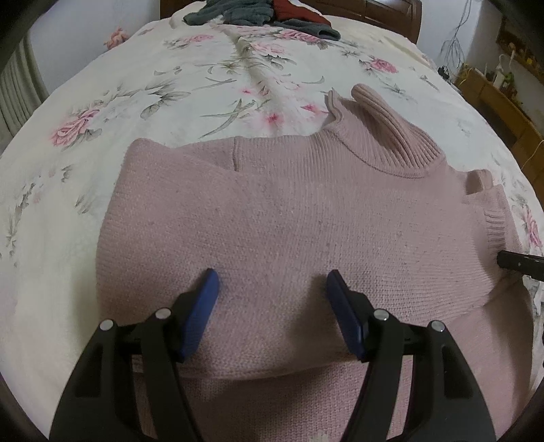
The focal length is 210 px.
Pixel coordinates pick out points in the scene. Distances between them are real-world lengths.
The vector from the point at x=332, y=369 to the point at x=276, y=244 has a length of 0.081 m.
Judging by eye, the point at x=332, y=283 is 0.104 m from the camera.
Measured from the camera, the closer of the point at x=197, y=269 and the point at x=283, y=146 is the point at x=197, y=269.
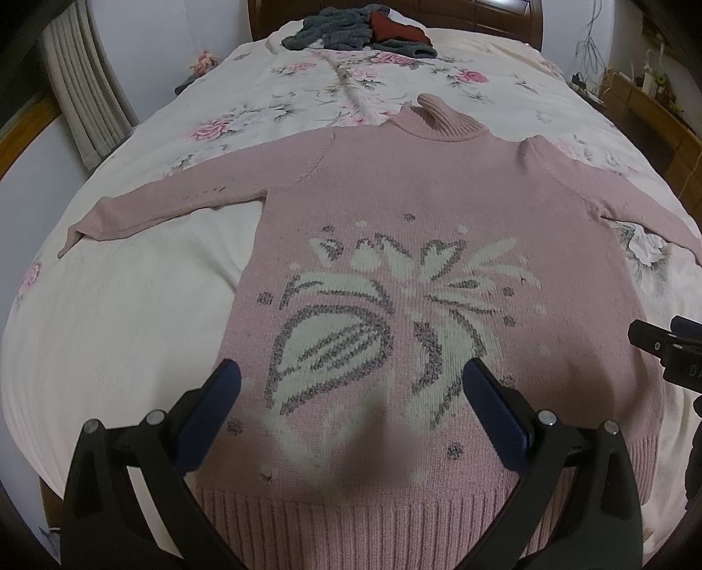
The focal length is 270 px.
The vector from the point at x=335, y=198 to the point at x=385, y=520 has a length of 0.298 m.
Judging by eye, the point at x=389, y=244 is 0.247 m from the camera.
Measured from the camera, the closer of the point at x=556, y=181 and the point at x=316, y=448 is the point at x=316, y=448.
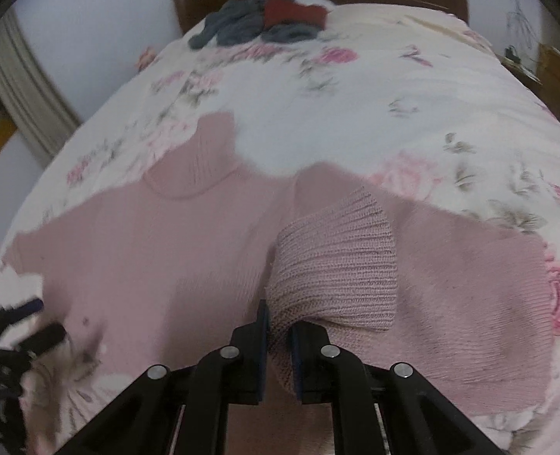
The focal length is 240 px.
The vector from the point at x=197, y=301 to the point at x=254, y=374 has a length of 0.141 m.
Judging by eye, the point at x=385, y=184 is 0.212 m from the camera.
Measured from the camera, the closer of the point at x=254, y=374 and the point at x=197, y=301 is the point at x=254, y=374.
